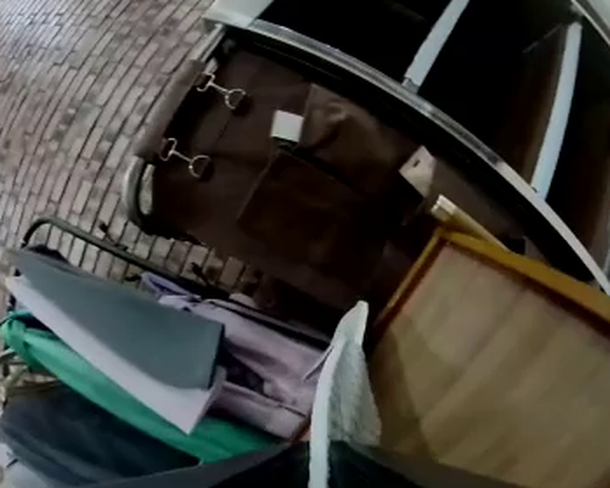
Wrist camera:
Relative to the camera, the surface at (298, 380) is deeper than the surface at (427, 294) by eighteen centimetres.
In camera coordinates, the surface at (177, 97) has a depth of thirty-four centimetres.
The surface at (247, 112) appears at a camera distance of thirty-seven centimetres.
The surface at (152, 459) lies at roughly forty-nine centimetres from the camera.
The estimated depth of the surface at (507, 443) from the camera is ten centimetres.
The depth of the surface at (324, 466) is eight centimetres.
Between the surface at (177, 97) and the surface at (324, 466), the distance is forty-three centimetres.
